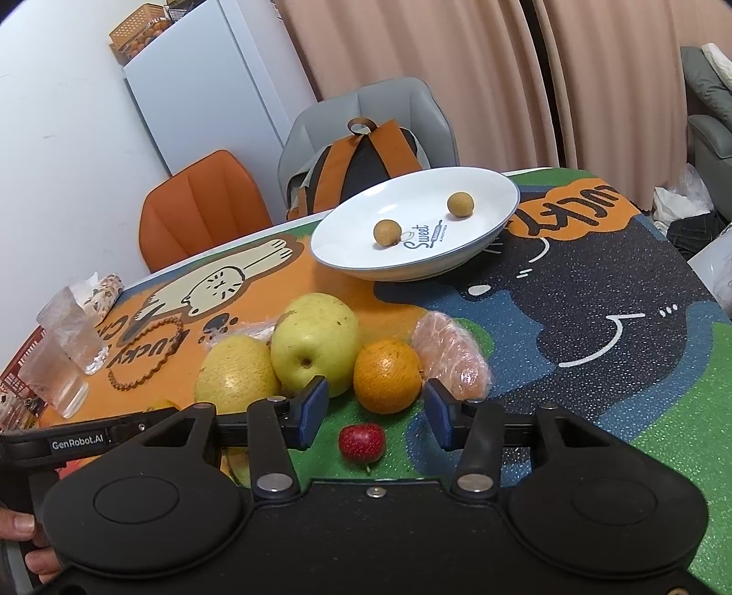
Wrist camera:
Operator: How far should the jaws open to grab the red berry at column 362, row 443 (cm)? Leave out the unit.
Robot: 2.5
